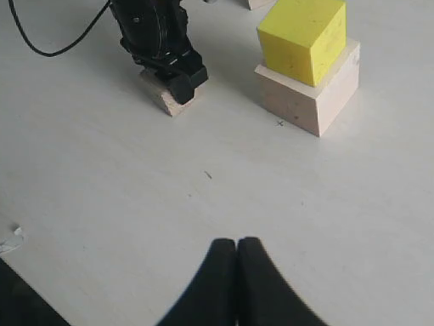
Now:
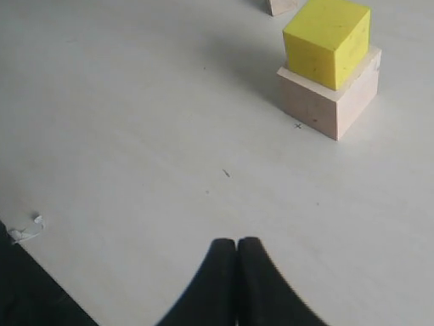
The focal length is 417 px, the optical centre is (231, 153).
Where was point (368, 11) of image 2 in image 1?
[343, 4]
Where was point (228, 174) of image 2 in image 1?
[210, 177]
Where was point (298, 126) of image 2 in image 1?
[280, 123]
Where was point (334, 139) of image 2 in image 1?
[316, 135]
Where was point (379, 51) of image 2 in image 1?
[357, 44]
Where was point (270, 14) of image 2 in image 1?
[248, 8]
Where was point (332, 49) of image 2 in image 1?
[307, 46]
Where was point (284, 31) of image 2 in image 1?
[259, 29]
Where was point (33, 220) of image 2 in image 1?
[13, 231]
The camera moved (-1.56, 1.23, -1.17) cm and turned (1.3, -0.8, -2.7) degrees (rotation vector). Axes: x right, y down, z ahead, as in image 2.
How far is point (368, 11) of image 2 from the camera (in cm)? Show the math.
Same point in image 1: (343, 4)
Lens distortion: small
Corrected for the turn = (343, 4) rotated by (-1.3, 0.8, 2.7) degrees = (355, 20)
Shift in x = 355 - 368 = -13 px
Pixels from centre = 355 - 231 = 124 px
Depth = (focal length × move right - pixels from centre × move ahead) / shift = (417 × (-1.56) - 124 × (-1.17)) / (-13) = (-650.52 - (-145.08)) / (-13) = -505.44 / (-13) = 38.9 cm
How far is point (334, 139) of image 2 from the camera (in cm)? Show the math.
Same point in image 1: (316, 135)
Lens distortion: small
Corrected for the turn = (316, 135) rotated by (-1.3, 0.8, 2.7) degrees = (323, 149)
Shift in x = 323 - 334 = -11 px
Pixels from centre = 323 - 231 = 92 px
Depth = (focal length × move right - pixels from centre × move ahead) / shift = (417 × (-1.56) - 92 × (-1.17)) / (-11) = (-650.52 - (-107.64)) / (-11) = -542.88 / (-11) = 49.4 cm
